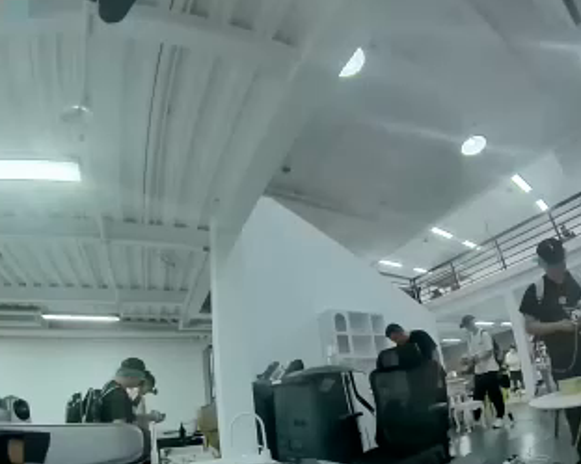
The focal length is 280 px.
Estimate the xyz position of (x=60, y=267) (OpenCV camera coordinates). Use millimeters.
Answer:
(-2888, 255, 3024)

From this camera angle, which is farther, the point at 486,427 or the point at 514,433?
the point at 486,427

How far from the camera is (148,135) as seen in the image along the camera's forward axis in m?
1.89

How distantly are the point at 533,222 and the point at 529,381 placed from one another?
3.37 m

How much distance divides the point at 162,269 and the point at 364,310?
282.1 cm

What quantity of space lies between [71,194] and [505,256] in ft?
24.42

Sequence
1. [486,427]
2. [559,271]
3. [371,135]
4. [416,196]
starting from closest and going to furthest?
1. [559,271]
2. [486,427]
3. [371,135]
4. [416,196]

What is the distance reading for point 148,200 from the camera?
7.900 ft

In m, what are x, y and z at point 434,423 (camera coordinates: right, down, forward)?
(0.932, 1.150, 1.354)

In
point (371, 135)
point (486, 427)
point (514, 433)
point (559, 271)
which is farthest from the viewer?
point (371, 135)

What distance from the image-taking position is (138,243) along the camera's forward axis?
8.420ft

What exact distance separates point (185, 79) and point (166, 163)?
0.70m

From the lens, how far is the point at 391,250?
883.9 centimetres

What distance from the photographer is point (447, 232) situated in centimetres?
815.5

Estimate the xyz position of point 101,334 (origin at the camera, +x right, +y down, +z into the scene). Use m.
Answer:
(-3.206, 1.514, 4.001)

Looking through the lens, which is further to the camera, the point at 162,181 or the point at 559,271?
the point at 162,181

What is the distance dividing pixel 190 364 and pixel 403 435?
3.95 m

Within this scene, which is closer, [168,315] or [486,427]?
[486,427]

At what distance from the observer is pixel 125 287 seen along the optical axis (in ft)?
12.41

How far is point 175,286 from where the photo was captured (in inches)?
156.82

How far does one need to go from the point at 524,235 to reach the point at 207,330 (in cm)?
682.3

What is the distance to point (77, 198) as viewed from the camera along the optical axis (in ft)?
7.24

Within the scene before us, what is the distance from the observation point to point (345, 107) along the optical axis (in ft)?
17.10
